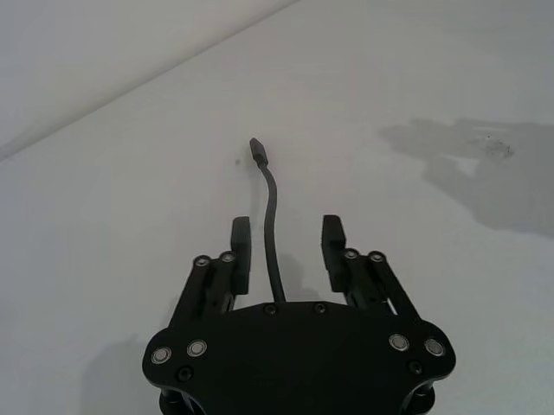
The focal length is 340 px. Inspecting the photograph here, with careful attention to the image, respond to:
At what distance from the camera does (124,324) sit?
256 mm

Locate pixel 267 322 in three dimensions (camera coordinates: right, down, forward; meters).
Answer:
(-0.003, 0.035, 0.104)

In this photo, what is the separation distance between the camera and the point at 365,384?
0.087m

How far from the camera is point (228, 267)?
0.464 ft

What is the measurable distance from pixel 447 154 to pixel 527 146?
6.5cm

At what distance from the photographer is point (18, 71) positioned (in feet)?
1.058

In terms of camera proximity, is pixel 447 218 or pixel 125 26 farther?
pixel 125 26

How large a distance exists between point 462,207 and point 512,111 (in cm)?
12.4

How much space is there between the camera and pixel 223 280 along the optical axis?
136 millimetres

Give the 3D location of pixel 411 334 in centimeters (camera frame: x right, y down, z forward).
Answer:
(4.0, 3.7, 10.0)

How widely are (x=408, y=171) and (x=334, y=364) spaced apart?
0.224 meters

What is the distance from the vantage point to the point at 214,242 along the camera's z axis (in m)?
0.281

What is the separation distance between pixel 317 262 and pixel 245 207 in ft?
0.270

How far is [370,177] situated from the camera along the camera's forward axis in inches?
11.23

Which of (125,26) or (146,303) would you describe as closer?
(146,303)

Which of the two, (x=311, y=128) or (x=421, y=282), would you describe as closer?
(x=421, y=282)

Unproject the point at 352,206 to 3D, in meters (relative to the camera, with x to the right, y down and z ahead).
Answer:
(0.061, -0.002, 0.272)

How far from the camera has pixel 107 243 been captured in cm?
29.8

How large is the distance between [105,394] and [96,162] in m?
0.227

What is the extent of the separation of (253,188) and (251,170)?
0.021 meters

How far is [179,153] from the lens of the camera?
1.134 ft
